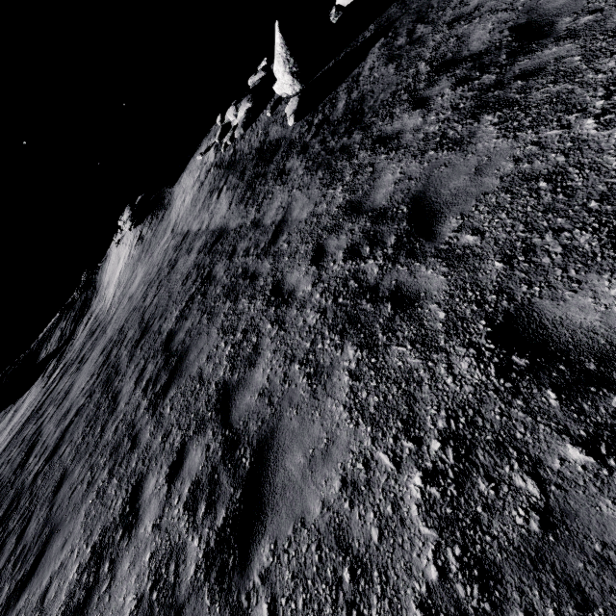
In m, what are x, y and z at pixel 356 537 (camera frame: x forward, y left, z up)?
(2.46, -0.39, -1.83)

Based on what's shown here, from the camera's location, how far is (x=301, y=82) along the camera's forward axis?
12906 mm

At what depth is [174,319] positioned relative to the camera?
893cm

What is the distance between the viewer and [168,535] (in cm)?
390

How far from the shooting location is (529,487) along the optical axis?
1.97 meters

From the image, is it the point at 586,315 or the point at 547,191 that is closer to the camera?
the point at 586,315

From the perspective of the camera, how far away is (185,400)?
5.73 m

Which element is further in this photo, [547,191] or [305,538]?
[547,191]

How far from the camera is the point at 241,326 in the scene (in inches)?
236

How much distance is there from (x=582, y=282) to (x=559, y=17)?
536 centimetres

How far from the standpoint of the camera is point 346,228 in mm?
5520

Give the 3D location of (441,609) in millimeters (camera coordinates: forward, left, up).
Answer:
(1909, -826, -1870)

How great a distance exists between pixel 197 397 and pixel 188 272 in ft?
21.0

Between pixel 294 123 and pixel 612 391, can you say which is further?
pixel 294 123

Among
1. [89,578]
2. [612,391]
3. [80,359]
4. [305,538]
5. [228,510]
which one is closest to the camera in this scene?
[612,391]

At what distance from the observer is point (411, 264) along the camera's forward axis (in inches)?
153

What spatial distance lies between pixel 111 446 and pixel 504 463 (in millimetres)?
7519

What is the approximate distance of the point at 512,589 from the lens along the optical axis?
5.80ft

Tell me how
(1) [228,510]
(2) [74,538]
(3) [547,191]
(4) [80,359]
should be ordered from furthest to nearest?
(4) [80,359], (2) [74,538], (1) [228,510], (3) [547,191]

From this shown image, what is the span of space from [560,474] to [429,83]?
7800mm

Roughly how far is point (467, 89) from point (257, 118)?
41.2 ft

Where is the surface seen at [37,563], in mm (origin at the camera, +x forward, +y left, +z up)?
(5801, 5103, -4813)

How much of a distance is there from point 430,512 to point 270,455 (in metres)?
1.88
